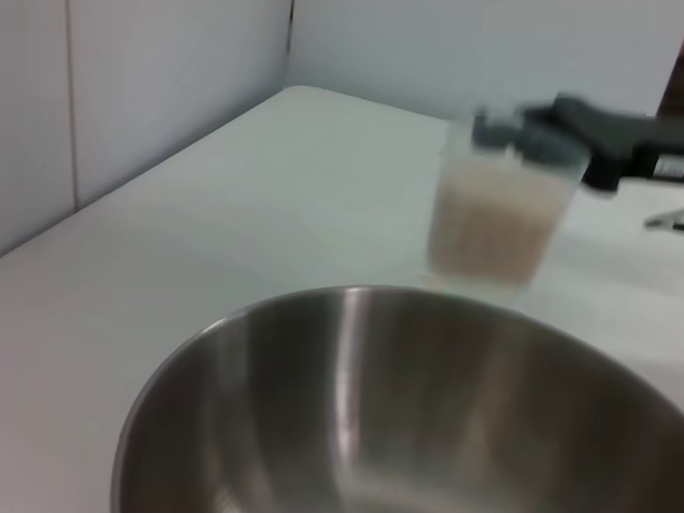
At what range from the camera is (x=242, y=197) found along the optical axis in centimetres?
60.3

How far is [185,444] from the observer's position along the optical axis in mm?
297

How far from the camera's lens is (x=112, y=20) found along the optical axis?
53.1 cm

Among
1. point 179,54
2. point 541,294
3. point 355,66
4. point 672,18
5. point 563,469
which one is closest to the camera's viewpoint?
point 563,469

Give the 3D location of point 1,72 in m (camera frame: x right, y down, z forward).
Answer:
(-0.199, -0.108, 0.446)

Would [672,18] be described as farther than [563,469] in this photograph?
Yes

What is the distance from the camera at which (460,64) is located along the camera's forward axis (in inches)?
31.53

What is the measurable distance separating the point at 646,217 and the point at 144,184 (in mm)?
418

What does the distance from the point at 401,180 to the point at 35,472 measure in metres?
0.402

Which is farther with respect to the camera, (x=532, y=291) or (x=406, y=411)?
(x=532, y=291)

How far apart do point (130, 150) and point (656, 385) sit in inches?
16.25

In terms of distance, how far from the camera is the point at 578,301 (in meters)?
0.536

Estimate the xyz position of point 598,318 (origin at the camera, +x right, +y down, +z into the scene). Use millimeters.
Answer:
(171, 41, 522)

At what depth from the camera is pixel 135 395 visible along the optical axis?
0.402m

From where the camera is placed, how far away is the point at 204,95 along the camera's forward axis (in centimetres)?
69.8

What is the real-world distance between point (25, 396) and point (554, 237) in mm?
406

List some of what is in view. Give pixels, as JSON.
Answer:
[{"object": "rice", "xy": [493, 216]}]

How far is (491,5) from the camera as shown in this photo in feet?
2.502
